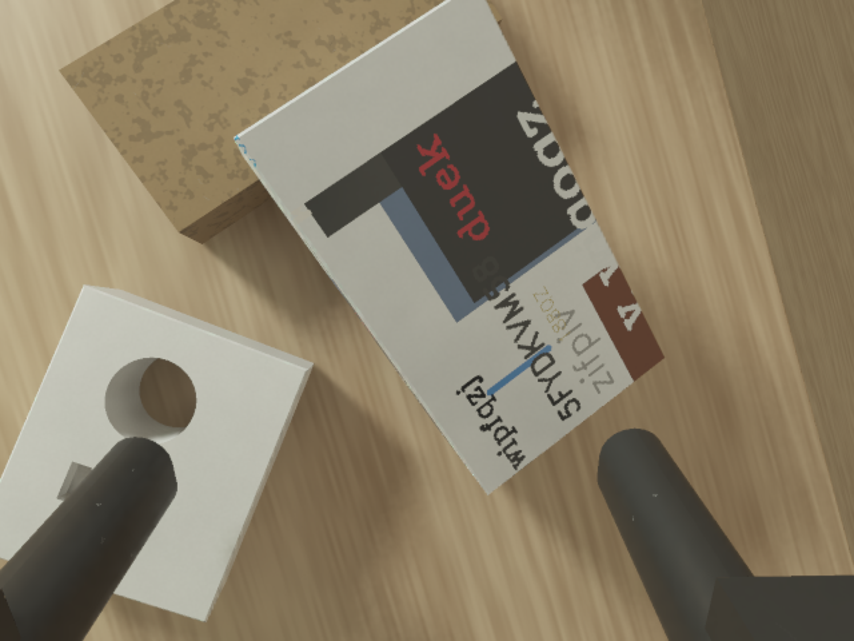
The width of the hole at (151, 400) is 0.021 meters.
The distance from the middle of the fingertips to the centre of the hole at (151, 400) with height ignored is 0.057 meters.
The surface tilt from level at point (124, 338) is 0 deg.
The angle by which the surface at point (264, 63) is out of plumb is 90 deg.
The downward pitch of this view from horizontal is 82 deg.
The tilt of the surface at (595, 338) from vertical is 75 deg.
